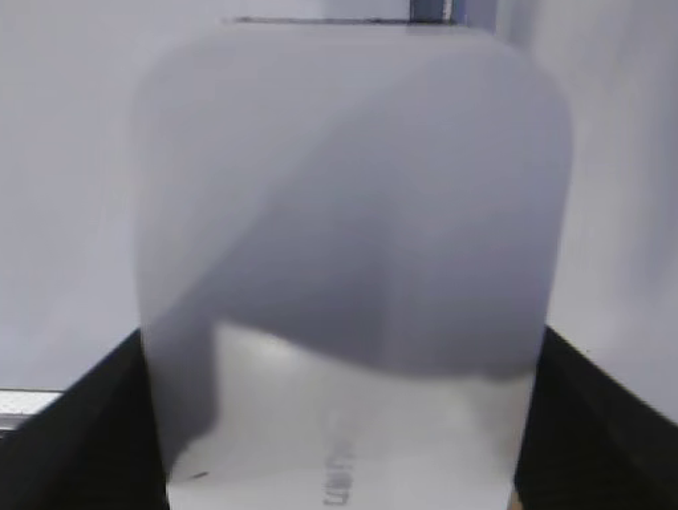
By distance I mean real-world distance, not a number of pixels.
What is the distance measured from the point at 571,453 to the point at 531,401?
0.01 meters

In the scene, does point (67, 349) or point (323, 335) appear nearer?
point (323, 335)

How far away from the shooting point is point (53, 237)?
23.4 cm

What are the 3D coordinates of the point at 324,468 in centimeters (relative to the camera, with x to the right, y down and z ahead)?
(-0.2, 3.5, 11.0)

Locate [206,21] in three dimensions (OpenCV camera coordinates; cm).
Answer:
(-4.3, -7.5, 20.7)

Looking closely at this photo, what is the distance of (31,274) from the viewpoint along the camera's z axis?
240 mm

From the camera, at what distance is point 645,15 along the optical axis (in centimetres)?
21.1

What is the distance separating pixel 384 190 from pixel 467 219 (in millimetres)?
13

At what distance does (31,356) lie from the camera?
25.1 centimetres

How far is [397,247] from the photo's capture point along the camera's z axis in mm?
94

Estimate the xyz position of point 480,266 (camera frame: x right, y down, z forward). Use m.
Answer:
(0.021, 0.002, 0.096)

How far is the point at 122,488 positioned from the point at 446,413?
1.94 inches

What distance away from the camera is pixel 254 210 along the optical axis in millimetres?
92

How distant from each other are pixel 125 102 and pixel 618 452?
0.19 meters

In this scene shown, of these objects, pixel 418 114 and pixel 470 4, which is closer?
pixel 418 114

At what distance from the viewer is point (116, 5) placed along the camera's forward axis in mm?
206

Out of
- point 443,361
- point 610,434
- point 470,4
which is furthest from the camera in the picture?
point 470,4

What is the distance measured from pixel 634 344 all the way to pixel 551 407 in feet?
0.59

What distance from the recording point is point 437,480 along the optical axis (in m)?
0.11

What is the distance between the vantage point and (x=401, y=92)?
0.285 ft

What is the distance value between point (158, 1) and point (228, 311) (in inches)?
5.71

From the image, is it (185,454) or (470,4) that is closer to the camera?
(185,454)

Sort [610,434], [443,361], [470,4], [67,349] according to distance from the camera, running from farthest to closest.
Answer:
[67,349] > [470,4] > [443,361] > [610,434]
